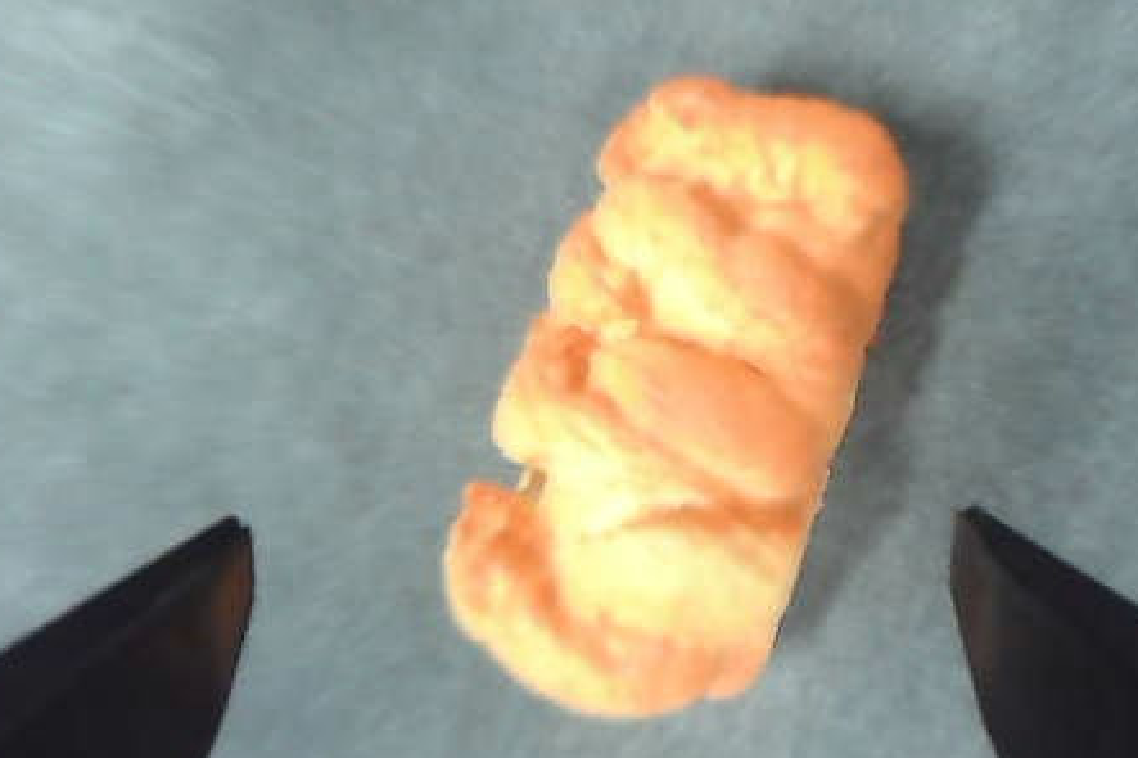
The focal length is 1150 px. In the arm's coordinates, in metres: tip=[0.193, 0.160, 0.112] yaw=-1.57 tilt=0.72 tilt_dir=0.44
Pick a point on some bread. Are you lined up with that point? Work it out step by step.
Bread: pixel (687, 394)
Where the gripper would land, going straight down: (746, 567)
Offset right in the picture ≈ -0.008 m
Offset up in the picture ≈ 0.027 m
Picture right, in the arm's axes = (cos(yaw), sin(yaw)) = (cos(-1.57), sin(-1.57)) = (0.001, -1.000)
Picture up, in the arm's axes = (-sin(yaw), cos(yaw)) = (1.000, 0.001)
Move = offset right × picture right + offset up × picture up = -0.008 × (0.001, -1.000) + 0.027 × (1.000, 0.001) = (0.027, 0.008) m
Target = tip + move = (0.193, 0.160) + (0.027, 0.008) = (0.220, 0.168) m
Distance to move = √(0.027² + 0.008²) = 0.028 m
Lined up (within 0.02 m)? 0.028 ≥ 0.02, so no
